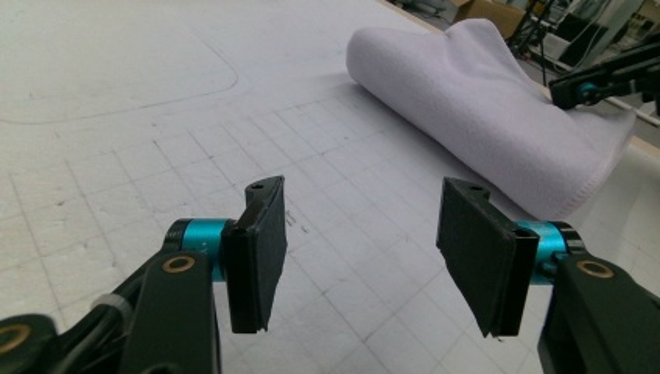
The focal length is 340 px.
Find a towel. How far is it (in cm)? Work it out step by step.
Pixel: (481, 117)
Edge pixels: (368, 28), (606, 178)
Size in the image = sqrt((606 - 368)^2 + (178 - 28)^2) = 281 px
Physical size: about 18.3 cm
Distance from the camera = focal length * physical size / size in the image = 340 * 18.3 / 281 = 22.1 cm
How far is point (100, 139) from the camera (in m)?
0.171
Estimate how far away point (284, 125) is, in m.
0.218
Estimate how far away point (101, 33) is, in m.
0.245
